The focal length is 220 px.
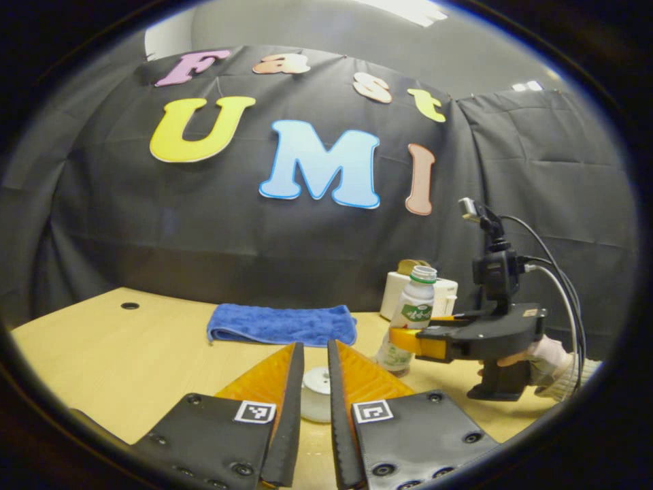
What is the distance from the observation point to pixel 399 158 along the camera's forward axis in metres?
0.80

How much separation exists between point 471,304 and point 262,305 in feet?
2.95

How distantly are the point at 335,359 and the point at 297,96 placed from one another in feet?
3.19

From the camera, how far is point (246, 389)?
2.93 inches

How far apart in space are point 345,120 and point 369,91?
0.33 m

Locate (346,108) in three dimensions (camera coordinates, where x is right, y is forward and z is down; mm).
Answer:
(92, 753, -649)

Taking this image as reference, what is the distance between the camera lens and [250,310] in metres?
0.53

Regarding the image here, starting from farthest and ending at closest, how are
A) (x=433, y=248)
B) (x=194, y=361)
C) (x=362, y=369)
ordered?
(x=433, y=248)
(x=194, y=361)
(x=362, y=369)

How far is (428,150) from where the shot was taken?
2.805ft

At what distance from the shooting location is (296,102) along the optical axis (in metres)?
0.69

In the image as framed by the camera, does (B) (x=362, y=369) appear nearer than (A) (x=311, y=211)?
Yes

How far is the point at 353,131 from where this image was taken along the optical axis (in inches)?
29.35

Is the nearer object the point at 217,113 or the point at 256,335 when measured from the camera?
the point at 256,335

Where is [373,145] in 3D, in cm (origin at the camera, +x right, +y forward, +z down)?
(18.7, 76.3, -44.0)

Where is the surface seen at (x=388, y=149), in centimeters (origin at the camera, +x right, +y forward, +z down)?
(25.3, 78.5, -43.6)

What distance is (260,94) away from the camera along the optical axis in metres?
0.64

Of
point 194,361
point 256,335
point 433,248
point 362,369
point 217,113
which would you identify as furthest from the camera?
point 433,248

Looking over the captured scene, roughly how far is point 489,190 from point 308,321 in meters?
1.07

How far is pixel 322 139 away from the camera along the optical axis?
27.90 inches

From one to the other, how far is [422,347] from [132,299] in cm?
72.8

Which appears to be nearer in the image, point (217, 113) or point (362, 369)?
point (362, 369)

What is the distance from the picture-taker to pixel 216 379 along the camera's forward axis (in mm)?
250

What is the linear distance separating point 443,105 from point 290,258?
1.42 metres
